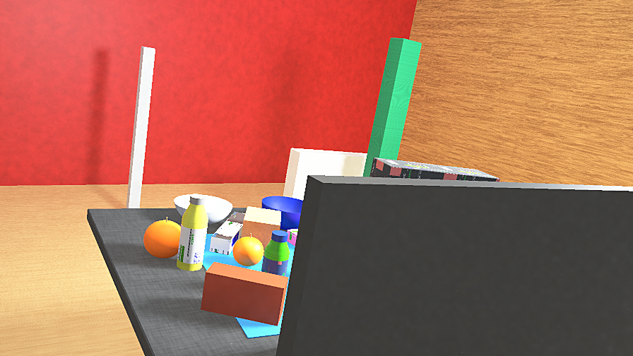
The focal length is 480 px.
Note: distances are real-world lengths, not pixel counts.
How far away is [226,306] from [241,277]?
5.6 cm

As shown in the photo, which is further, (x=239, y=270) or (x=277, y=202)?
(x=277, y=202)

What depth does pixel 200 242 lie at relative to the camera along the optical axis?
93.4 centimetres

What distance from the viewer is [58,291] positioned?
2.002 m

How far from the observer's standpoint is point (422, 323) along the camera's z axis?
415 millimetres

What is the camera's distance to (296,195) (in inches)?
98.82

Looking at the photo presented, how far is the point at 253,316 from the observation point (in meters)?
0.795

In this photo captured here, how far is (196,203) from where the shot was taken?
919mm

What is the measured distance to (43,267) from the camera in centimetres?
217.5

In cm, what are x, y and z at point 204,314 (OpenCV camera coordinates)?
(-18.4, 22.5, 79.3)

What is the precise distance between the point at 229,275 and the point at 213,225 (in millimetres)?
433

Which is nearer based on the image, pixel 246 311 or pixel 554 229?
pixel 554 229

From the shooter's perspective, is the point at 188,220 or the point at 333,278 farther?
the point at 188,220

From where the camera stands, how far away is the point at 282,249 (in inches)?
34.92

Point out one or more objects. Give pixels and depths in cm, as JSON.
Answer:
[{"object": "bottle", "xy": [276, 254], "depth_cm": 88.1}, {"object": "block", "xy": [244, 293], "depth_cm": 78.8}, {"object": "box", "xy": [227, 234], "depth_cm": 105.9}]

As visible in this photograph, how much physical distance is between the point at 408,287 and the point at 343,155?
222.6cm

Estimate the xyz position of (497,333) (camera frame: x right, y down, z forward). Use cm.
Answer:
(18.1, 15.6, 48.4)

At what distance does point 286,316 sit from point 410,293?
4.25 inches
